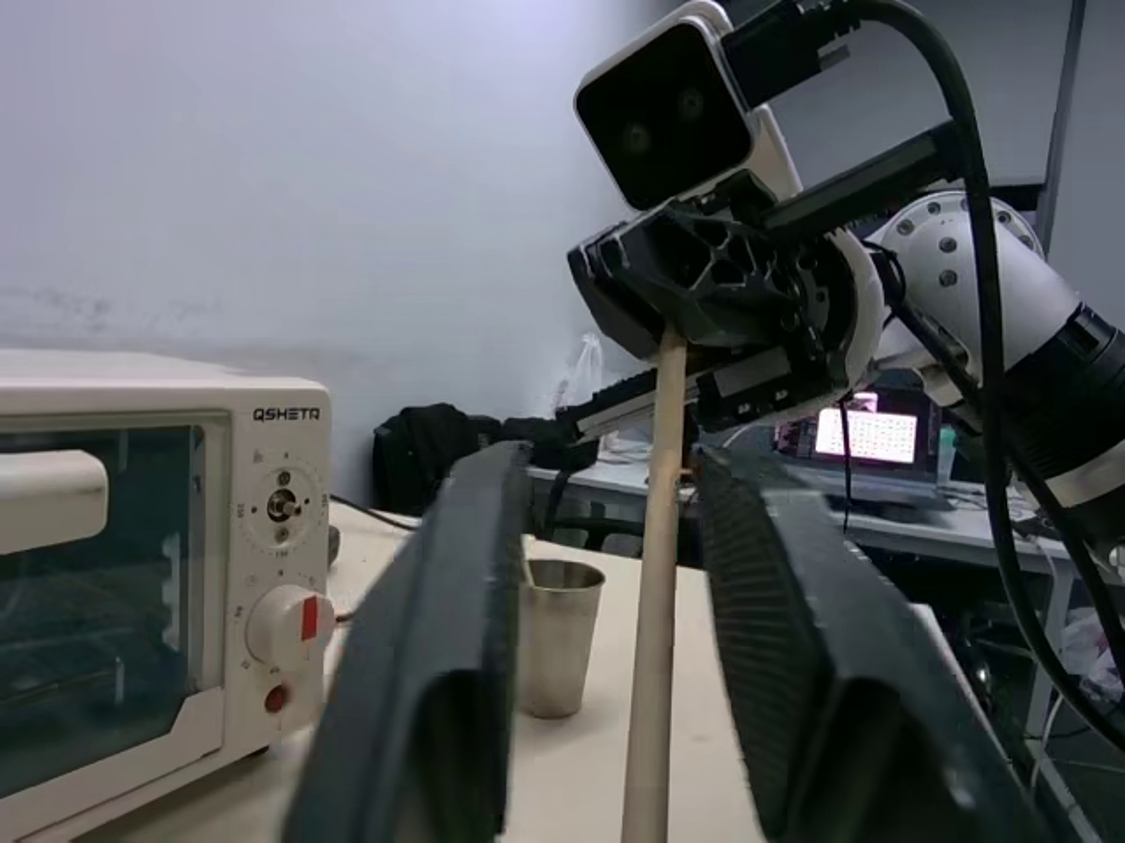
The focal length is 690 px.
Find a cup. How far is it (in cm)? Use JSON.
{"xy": [558, 634], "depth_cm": 43.7}
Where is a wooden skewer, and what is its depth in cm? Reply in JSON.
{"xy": [656, 582], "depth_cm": 10.3}
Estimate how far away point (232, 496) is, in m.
0.321
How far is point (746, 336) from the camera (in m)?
0.177
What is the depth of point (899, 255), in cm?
27.2
